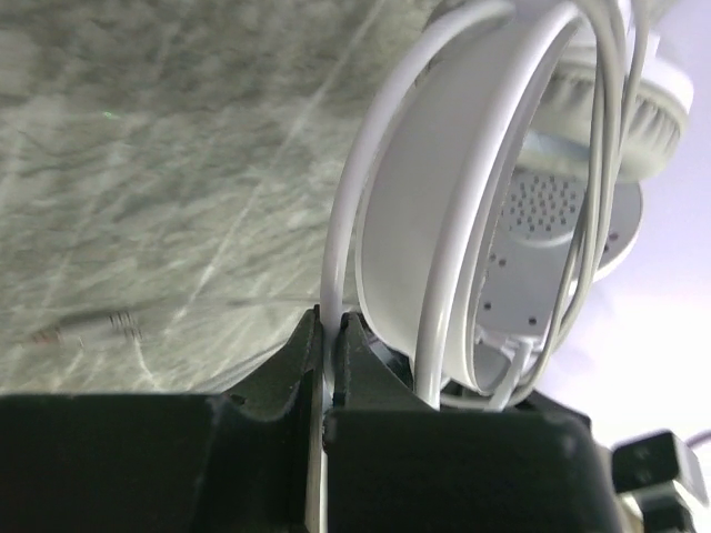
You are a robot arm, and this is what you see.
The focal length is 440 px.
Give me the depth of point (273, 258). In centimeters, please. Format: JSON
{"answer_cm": 28.0}

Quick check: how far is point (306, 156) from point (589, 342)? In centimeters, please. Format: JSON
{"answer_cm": 62.9}

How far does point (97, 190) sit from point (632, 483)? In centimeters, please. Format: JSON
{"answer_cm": 31.5}

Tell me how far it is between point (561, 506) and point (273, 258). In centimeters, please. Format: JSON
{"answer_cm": 26.1}

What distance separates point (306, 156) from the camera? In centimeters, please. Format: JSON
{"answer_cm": 22.3}

